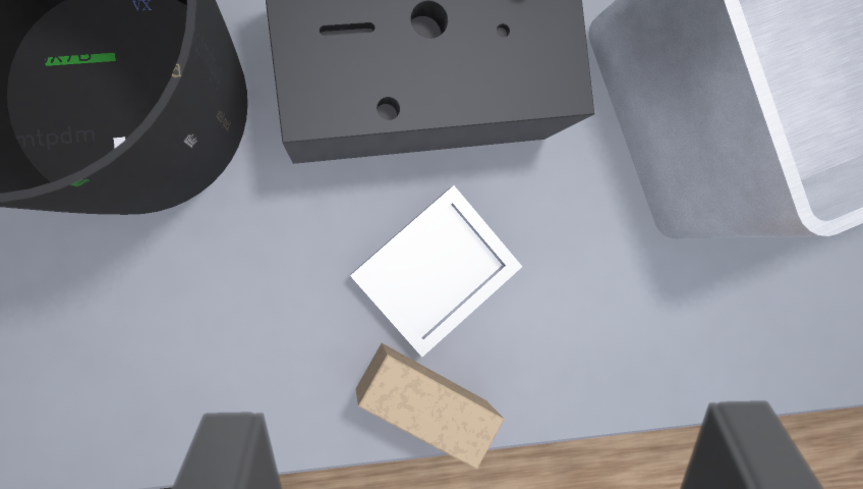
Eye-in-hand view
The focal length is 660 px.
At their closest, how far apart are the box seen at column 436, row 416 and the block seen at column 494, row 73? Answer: ~10.7 cm.
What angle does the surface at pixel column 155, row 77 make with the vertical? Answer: ~90 degrees.
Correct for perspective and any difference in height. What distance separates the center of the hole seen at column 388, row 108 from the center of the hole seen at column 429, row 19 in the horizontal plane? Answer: ~4.6 cm.
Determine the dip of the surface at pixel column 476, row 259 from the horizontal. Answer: ~0 degrees.
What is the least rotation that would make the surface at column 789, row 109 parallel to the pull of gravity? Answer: ~90 degrees.
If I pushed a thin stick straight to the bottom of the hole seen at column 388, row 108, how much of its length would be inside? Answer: ~1.5 cm.
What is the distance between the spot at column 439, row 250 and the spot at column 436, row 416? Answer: ~9.3 cm.
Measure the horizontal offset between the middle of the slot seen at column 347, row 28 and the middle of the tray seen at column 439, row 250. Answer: ~12.4 cm.
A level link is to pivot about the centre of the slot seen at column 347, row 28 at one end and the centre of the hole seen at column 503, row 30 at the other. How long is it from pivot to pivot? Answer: ~7.3 cm.
